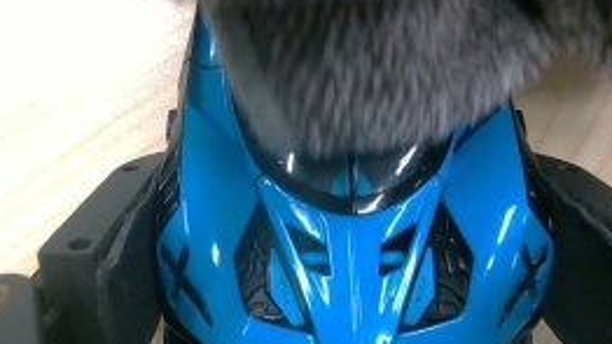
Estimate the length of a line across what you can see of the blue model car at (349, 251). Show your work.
Real span ≈ 5.7 cm
Edge pixels: (158, 197), (538, 305)
Span in pixels = sqrt((538 - 158)^2 + (305 - 197)^2) = 395 px
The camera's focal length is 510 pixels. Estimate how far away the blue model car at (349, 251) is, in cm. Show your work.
Depth = focal length * real span / span in pixels = 510 * 5.7 / 395 = 7.4 cm
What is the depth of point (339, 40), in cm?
6.7
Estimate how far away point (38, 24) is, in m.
0.139
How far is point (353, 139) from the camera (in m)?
0.071
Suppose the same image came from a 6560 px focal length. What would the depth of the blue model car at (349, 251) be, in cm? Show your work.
Depth = focal length * real span / span in pixels = 6560 * 5.7 / 395 = 94.7 cm
